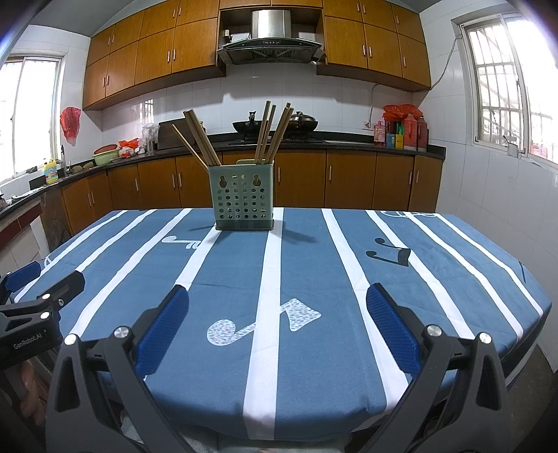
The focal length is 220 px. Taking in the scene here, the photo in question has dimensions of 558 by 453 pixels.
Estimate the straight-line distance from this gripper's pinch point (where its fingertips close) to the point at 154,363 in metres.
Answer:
0.086

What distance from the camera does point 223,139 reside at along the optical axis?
195.6 centimetres

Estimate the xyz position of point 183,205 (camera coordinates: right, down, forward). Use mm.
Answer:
(-768, -176, 1629)

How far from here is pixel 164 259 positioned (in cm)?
35.6

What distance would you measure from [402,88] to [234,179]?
7.813ft

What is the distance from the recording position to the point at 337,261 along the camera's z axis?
1.164 ft

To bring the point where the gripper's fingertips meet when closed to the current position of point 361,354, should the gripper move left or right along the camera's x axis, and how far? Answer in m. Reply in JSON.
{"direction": "right", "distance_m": 0.088}

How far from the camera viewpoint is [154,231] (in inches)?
18.26

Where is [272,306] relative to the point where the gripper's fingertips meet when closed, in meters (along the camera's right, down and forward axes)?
(-0.008, 0.066, 0.134)

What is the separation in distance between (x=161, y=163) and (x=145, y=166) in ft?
0.532

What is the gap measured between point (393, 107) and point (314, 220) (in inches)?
81.85

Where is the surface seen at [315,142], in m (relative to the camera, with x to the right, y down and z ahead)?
(0.286, -0.657, 1.552)

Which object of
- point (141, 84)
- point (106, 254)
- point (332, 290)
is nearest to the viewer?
point (332, 290)

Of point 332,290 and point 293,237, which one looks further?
point 293,237

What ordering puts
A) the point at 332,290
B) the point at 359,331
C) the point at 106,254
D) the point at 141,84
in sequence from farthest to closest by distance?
the point at 141,84
the point at 106,254
the point at 332,290
the point at 359,331

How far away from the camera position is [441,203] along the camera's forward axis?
5.254ft

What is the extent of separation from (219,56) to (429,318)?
209.7 centimetres

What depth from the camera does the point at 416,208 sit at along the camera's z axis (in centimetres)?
169.3

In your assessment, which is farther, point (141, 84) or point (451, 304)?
point (141, 84)

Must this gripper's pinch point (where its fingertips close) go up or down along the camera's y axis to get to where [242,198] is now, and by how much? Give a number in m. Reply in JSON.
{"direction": "up", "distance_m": 0.096}

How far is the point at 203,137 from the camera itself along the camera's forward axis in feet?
1.183

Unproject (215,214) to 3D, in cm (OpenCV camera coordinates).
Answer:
(-13.9, -2.9, 46.2)

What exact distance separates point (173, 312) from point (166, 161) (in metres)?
1.700

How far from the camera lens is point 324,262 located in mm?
355

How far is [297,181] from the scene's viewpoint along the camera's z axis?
1.585 m

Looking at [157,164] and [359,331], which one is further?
[157,164]

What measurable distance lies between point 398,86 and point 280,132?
2271mm
